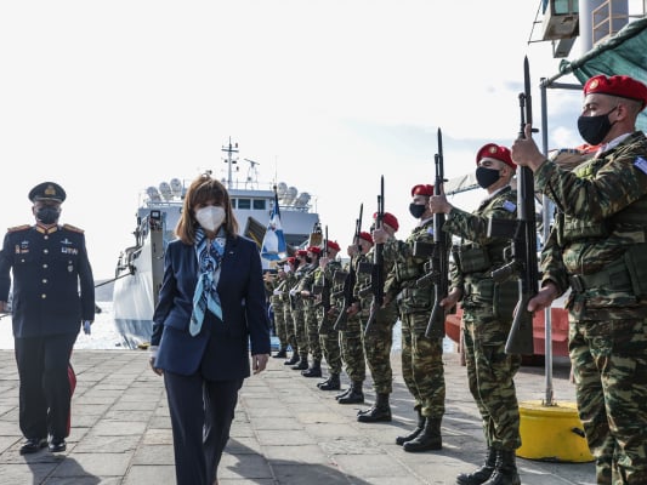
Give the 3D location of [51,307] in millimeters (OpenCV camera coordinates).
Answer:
(-1971, 471, 4515)

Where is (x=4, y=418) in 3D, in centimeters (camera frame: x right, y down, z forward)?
(-279, 154, 544)

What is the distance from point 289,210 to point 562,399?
23366 mm

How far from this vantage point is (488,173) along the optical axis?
388cm

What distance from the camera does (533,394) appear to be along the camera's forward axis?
7.86 metres

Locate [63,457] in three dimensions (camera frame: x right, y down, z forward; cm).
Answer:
(-174, 145, 418)

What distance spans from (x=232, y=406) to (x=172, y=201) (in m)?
27.0

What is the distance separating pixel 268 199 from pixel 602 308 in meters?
27.3

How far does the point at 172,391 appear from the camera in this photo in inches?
114

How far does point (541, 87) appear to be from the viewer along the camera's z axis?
15.9 ft

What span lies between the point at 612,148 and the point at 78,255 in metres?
3.85

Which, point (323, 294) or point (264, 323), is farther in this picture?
point (323, 294)

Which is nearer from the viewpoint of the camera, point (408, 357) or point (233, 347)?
point (233, 347)

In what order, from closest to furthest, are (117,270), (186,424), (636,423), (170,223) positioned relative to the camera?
(636,423)
(186,424)
(170,223)
(117,270)

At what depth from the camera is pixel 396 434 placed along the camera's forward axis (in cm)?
513

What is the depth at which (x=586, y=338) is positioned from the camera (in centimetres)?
259

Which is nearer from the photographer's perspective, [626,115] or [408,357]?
[626,115]

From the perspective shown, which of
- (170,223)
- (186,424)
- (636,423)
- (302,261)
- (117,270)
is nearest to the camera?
(636,423)

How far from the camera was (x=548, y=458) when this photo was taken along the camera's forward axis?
416 cm

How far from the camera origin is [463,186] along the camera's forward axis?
18.7 metres

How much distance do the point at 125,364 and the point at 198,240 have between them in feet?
28.8

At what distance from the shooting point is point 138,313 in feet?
83.2

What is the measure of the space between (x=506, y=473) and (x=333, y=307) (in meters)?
4.69
